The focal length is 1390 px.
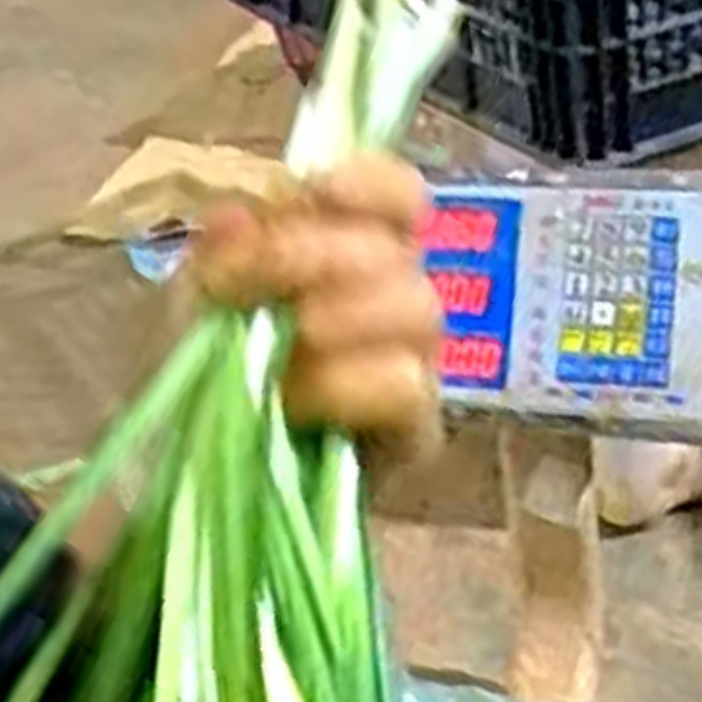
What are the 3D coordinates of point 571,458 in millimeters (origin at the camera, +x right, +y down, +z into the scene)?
(138, 67, 858)

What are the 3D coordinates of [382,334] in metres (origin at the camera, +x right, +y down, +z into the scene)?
(0.008, -0.004, 0.346)

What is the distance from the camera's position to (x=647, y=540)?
3.586 ft

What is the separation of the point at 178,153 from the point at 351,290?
1.683 m

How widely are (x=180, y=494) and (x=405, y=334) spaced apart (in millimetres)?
69

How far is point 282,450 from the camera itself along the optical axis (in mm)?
337

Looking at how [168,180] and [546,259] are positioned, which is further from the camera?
[168,180]

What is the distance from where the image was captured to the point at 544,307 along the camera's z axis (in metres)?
0.773

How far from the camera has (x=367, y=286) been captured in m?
0.343

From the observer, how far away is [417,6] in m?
0.394

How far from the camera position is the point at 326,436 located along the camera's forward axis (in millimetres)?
348

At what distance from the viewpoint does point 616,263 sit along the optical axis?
765mm

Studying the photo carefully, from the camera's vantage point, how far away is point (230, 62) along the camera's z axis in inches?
90.88

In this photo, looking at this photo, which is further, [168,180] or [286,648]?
[168,180]

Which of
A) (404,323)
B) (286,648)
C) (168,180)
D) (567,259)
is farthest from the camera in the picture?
(168,180)

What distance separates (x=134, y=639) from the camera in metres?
0.318

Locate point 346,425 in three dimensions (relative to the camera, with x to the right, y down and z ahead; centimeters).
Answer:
(-0.1, 1.8, 34.5)

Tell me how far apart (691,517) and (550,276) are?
40.2 cm

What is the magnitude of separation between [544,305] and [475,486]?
1.393ft

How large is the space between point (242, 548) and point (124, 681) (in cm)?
4.0

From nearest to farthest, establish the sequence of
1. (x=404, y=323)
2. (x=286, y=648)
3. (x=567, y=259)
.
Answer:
(x=286, y=648), (x=404, y=323), (x=567, y=259)

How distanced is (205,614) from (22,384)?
1281 mm
